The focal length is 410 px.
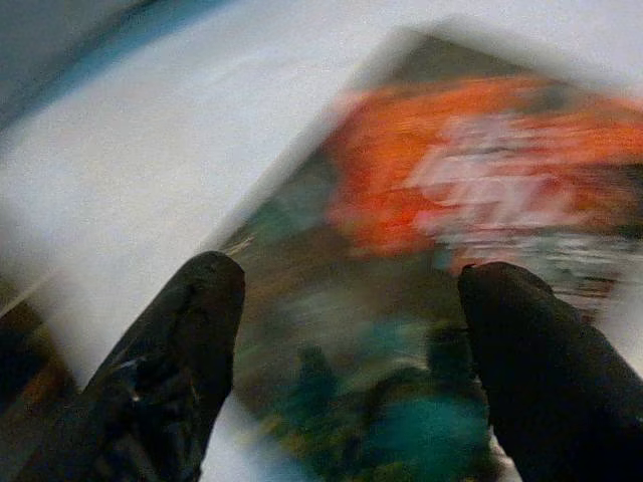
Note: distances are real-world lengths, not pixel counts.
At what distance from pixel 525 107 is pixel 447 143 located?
0.038m

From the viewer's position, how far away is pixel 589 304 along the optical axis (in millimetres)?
143

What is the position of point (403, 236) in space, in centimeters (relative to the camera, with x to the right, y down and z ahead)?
(3.3, -0.2, 16.7)

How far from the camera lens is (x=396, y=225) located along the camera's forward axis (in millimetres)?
170

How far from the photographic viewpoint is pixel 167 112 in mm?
225

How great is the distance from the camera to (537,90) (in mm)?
185

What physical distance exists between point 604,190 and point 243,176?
0.154 meters

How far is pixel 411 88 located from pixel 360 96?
0.99 inches

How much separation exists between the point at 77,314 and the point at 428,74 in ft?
0.694

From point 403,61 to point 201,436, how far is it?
19.5cm

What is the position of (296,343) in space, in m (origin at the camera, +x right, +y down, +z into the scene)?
(-0.009, 0.039, 0.154)

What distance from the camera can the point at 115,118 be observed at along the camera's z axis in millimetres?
229

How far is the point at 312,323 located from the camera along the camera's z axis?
0.157 metres

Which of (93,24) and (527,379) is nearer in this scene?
(527,379)

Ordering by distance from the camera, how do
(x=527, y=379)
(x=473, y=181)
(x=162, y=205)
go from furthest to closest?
1. (x=162, y=205)
2. (x=473, y=181)
3. (x=527, y=379)

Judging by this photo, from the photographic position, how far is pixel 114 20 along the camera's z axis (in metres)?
0.233

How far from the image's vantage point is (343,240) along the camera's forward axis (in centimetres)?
17.1

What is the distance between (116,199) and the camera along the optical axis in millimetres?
214

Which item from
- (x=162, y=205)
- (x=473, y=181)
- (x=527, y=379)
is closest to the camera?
(x=527, y=379)

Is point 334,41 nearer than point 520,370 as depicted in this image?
No

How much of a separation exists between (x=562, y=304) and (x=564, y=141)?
0.122 metres

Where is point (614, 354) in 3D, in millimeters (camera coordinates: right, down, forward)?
(46, 18, 65)
